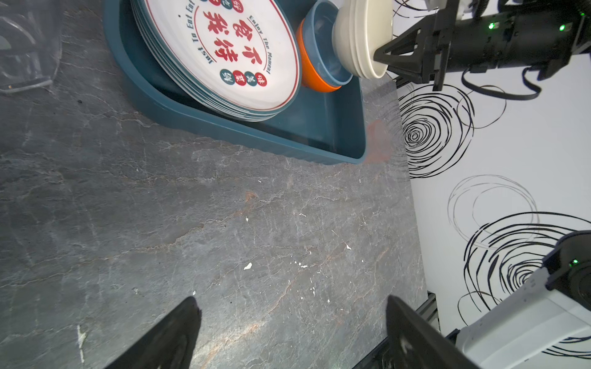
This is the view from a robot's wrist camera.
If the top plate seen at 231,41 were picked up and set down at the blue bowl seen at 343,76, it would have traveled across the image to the right.
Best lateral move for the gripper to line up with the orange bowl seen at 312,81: right.
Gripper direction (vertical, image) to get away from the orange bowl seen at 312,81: down.
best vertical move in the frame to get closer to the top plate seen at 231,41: up
